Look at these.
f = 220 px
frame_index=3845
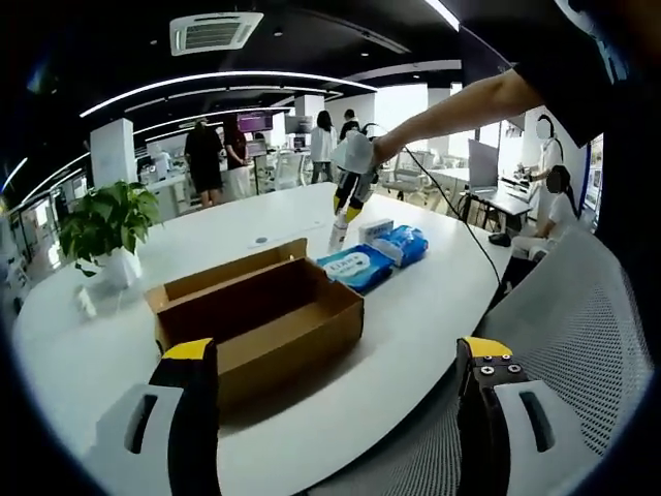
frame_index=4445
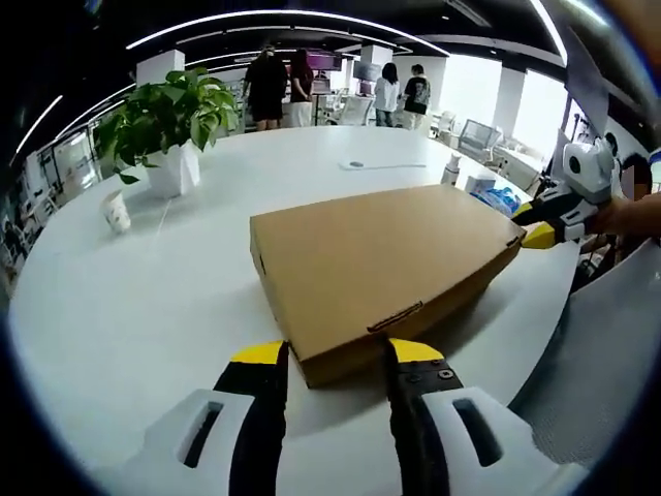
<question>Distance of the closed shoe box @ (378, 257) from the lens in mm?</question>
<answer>147 mm</answer>
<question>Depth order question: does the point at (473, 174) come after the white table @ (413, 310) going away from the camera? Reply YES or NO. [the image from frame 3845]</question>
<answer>YES</answer>
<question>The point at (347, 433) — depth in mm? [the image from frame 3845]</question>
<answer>193 mm</answer>
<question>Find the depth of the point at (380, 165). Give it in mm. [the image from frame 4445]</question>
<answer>590 mm</answer>
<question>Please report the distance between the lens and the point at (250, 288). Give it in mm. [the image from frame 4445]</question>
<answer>249 mm</answer>
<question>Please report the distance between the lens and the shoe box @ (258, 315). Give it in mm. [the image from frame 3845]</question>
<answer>358 mm</answer>
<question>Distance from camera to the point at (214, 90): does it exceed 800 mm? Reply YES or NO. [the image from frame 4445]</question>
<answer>NO</answer>
